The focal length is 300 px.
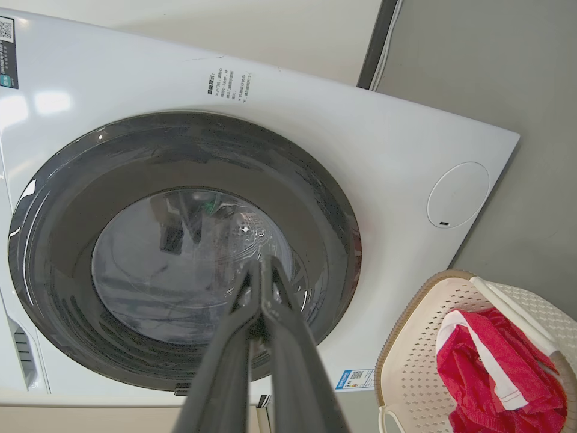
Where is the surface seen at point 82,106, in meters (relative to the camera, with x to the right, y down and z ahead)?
(-0.227, -0.122, 0.300)

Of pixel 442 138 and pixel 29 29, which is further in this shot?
pixel 442 138

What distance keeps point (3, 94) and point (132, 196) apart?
174 mm

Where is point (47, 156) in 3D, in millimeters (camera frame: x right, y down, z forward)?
(-282, -71, 314)

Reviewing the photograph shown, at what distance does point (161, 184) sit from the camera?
1.122 ft

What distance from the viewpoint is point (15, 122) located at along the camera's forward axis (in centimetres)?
29.6

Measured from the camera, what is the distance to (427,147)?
1.355 feet

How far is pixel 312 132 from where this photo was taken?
1.210 ft

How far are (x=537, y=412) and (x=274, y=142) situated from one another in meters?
0.408

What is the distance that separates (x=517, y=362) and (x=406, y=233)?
203mm

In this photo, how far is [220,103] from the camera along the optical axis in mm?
331

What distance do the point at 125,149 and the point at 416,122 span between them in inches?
13.95

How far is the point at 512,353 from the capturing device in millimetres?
356

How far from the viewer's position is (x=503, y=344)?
0.365 meters

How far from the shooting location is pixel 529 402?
332mm

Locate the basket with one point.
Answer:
(415, 361)
